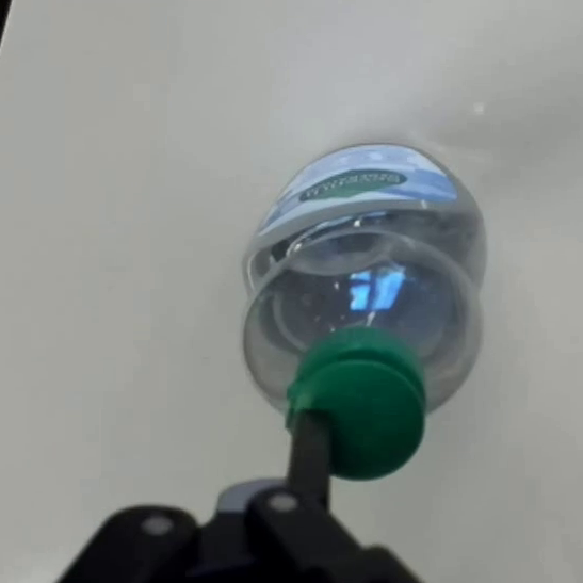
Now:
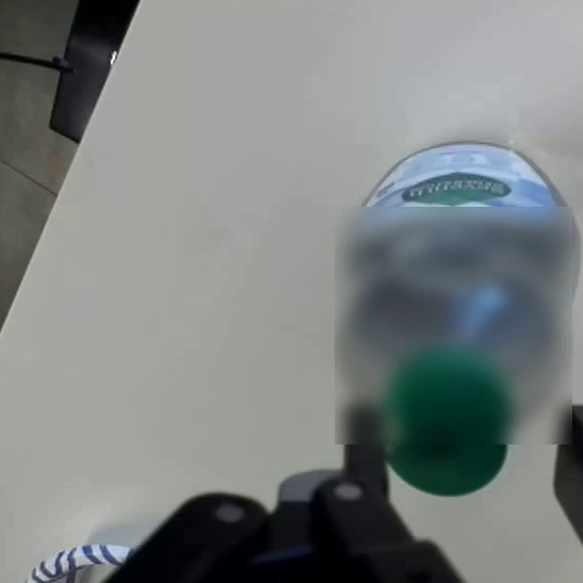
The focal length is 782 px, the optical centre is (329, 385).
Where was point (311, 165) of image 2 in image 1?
[203, 185]
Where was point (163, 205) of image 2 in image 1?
[58, 246]
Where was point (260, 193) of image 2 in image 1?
[156, 220]
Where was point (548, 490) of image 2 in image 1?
[495, 482]
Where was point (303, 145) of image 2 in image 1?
[191, 166]
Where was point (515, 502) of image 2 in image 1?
[464, 499]
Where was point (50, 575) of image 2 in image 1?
out of view
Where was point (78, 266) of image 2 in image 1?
out of view
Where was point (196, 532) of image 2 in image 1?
on the gripper
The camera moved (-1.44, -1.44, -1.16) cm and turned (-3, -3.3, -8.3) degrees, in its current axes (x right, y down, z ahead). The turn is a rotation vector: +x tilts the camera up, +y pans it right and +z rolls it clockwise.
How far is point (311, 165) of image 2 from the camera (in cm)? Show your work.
Same point in image 1: (203, 185)
Lens distortion: small
Without the rotation = (203, 185) rotated by (3, 3.3, 8.3) degrees = (280, 129)
Disparity in y = 129 - 165 = -36 px
Pixels from centre = 129 - 385 = -256 px
Depth = (focal length · move down - pixels from centre · move ahead) / disparity = (782 · (-1.44) - (-256) · (-1.16)) / (-36) = (-1126.08 - 296.96) / (-36) = -1423.04 / (-36) = 39.5 cm
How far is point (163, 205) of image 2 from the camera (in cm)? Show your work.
Same point in image 1: (58, 246)
Lens distortion: small
Without the rotation = (58, 246) rotated by (3, 3.3, 8.3) degrees = (130, 172)
Disparity in x = 130 - 163 = -33 px
Pixels from centre = 130 - 329 = -199 px
Depth = (focal length · move right - pixels from centre · move ahead) / disparity = (782 · (-1.44) - (-199) · (-1.16)) / (-33) = (-1126.08 - 230.84) / (-33) = -1356.92 / (-33) = 41.1 cm
